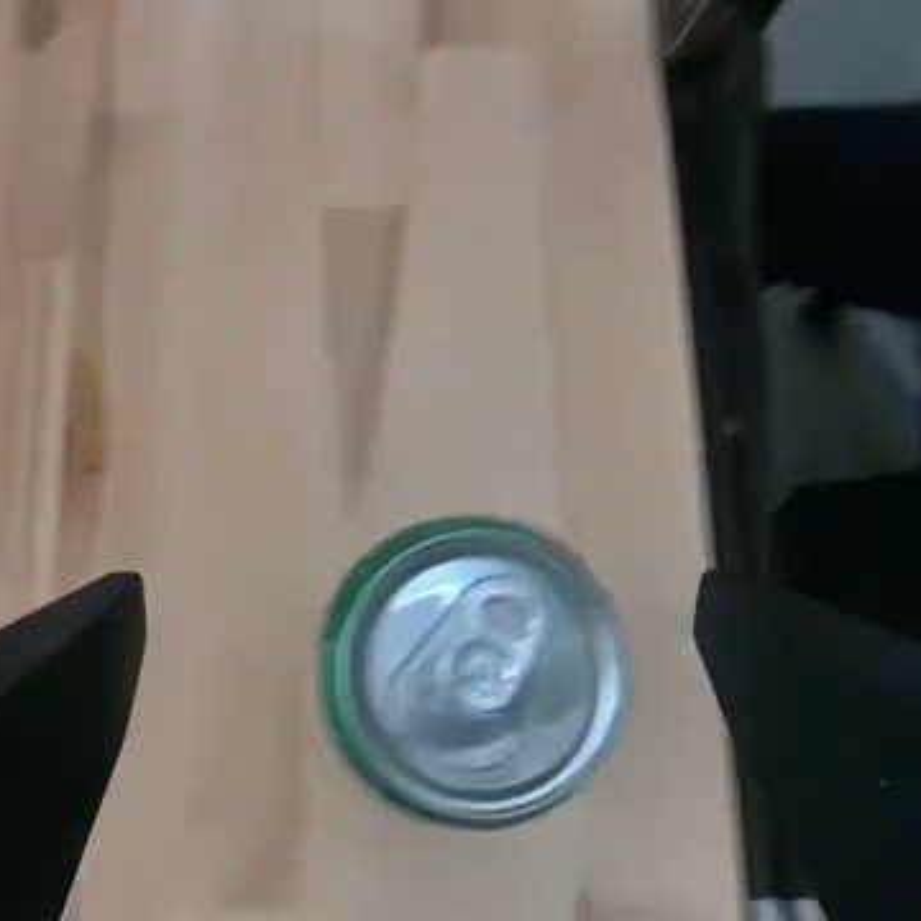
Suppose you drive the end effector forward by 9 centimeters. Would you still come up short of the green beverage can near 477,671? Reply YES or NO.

NO.

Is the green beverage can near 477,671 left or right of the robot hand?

Right.

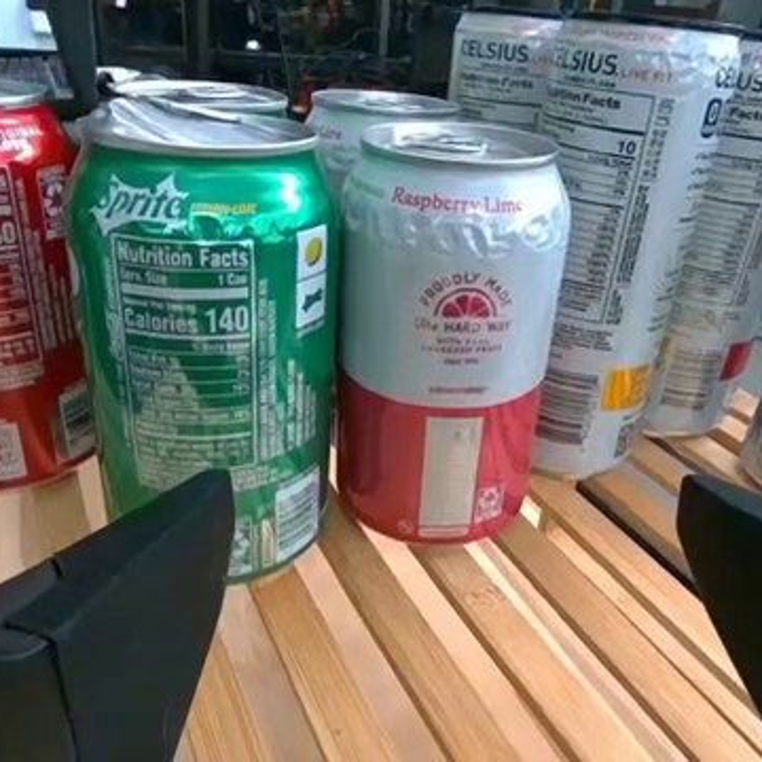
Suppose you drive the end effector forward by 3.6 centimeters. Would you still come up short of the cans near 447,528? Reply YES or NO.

YES.

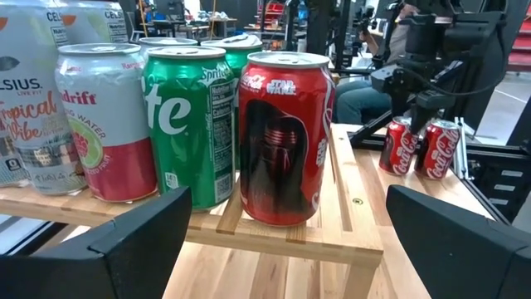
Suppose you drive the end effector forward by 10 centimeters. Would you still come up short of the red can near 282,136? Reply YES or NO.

NO.

